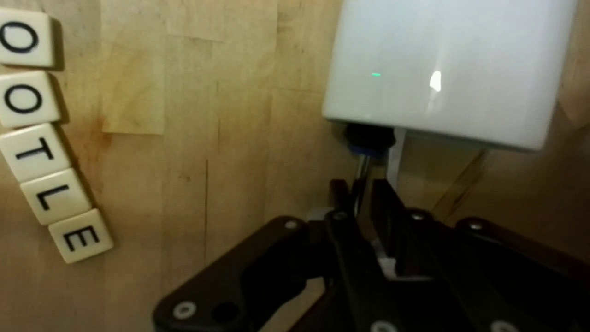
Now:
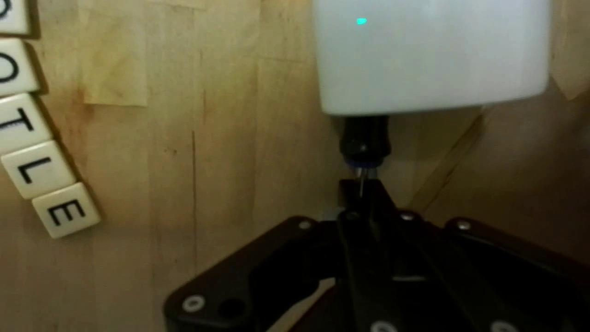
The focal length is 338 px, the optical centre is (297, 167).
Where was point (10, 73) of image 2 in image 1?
[34, 104]
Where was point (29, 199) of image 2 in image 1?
[46, 225]
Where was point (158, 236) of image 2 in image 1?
[169, 261]
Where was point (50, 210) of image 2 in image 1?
[65, 236]
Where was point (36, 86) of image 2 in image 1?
[57, 116]
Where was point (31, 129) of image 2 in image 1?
[51, 157]
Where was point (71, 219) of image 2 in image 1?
[85, 245]
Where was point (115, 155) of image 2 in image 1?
[131, 182]
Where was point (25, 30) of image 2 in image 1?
[49, 63]
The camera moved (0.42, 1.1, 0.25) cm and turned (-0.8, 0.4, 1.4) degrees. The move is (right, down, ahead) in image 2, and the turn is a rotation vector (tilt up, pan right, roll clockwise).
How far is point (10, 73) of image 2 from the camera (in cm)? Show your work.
Same point in image 1: (34, 104)
Lens distortion: small
Corrected for the turn = (34, 104) rotated by (0.8, -0.4, -1.4) degrees = (28, 105)
Disparity in y = 105 − 73 = 32 px
Pixels from centre = 105 − 167 = -62 px
Depth = (focal length × move down − pixels from centre × move ahead) / disparity = (338 × 1.1 − (-62) × 0.25) / 32 = (371.8 − (-15.5)) / 32 = 387.3 / 32 = 12.1 cm
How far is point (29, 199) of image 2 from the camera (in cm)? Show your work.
Same point in image 1: (46, 225)
Lens distortion: small
Corrected for the turn = (46, 225) rotated by (0.8, -0.4, -1.4) degrees = (44, 227)
Disparity in y = 227 − 199 = 28 px
Pixels from centre = 227 − 167 = 60 px
Depth = (focal length × move down − pixels from centre × move ahead) / disparity = (338 × 1.1 − 60 × 0.25) / 28 = (371.8 − 15) / 28 = 356.8 / 28 = 12.7 cm
